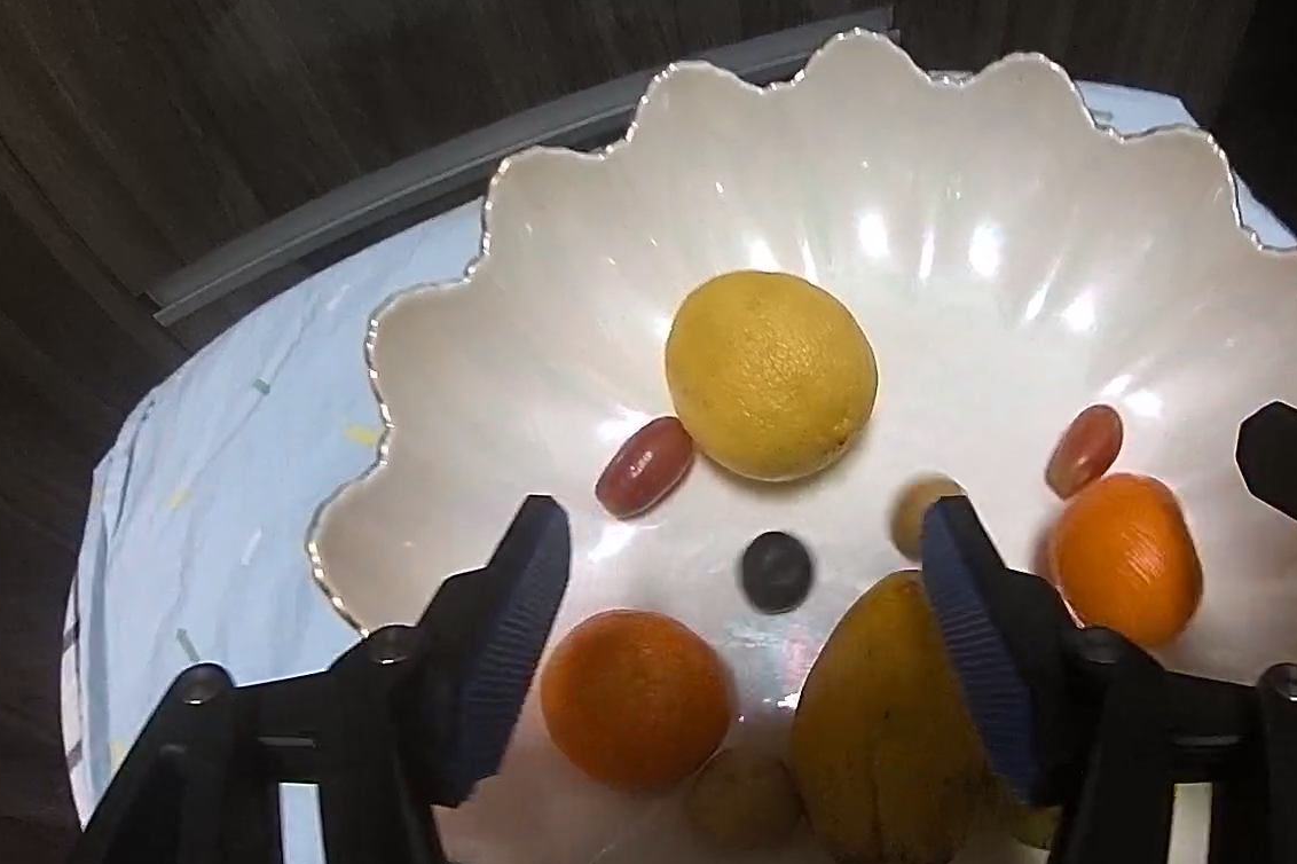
To get the white scalloped ceramic bowl @ (x=1023, y=260) more centred, should the arm rotate the camera a bit left? no
In standard image coordinates, where y grows downward, which of the round yellow lemon or the speckled yellow-brown mango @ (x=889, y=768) has the smaller y value? the round yellow lemon
